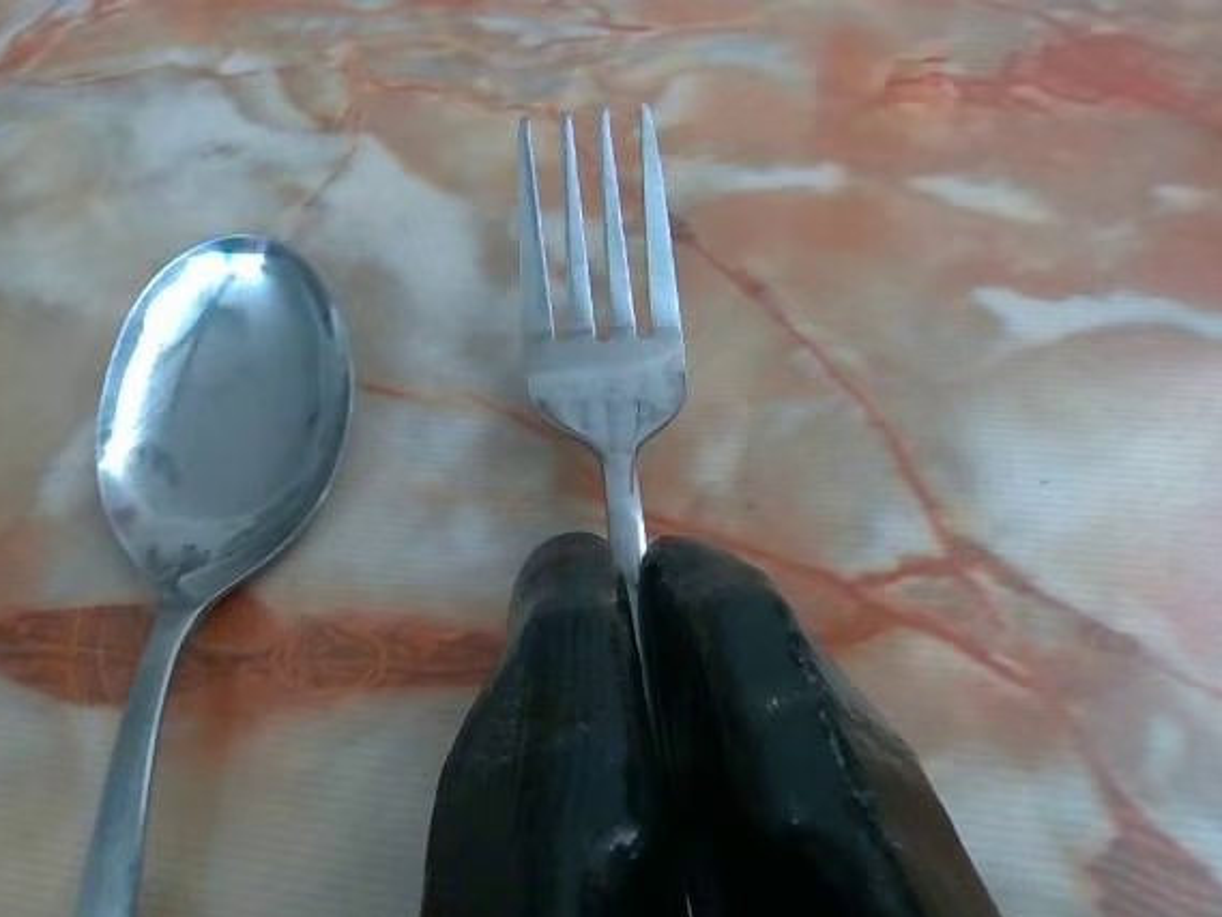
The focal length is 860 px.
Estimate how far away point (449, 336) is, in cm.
15.2
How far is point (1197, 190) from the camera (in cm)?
15.1
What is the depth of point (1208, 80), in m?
0.166
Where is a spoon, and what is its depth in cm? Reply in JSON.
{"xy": [224, 413], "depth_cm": 13.3}
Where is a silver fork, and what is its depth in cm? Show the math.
Position in the image: (611, 391)
Edge pixels: (527, 367), (683, 352)
Span in the image = sqrt((683 - 527)**2 + (367 - 352)**2) = 157 px
Actual span ~ 2.5 cm
Distance = focal length * actual span / span in the image = 860 * 2.5 / 157 = 13.7 cm
